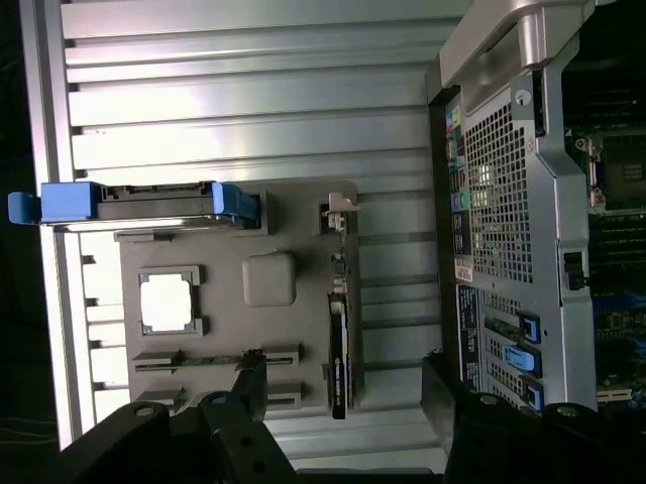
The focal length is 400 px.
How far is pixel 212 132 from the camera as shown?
36.8cm

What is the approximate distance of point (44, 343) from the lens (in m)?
1.251

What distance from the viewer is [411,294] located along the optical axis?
0.373 meters

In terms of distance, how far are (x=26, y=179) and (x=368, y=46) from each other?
4.322 feet

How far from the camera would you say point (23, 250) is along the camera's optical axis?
1.250 m

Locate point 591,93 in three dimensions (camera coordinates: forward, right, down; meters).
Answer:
(0.350, 0.241, -0.137)

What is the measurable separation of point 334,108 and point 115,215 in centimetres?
22.6

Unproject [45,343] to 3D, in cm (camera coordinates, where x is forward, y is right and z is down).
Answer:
(125.1, -87.9, 30.7)

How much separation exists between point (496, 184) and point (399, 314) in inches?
6.11

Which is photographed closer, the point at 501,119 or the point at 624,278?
the point at 501,119

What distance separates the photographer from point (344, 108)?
1.205 ft

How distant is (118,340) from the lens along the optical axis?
373 millimetres

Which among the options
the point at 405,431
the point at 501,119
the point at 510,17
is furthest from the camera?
the point at 405,431

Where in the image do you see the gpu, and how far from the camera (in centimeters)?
[338,329], 29.2 centimeters

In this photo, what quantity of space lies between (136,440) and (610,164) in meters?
0.417

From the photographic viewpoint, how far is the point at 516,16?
21.1 cm

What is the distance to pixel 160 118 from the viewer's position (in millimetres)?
367

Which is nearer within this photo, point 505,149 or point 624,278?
point 505,149
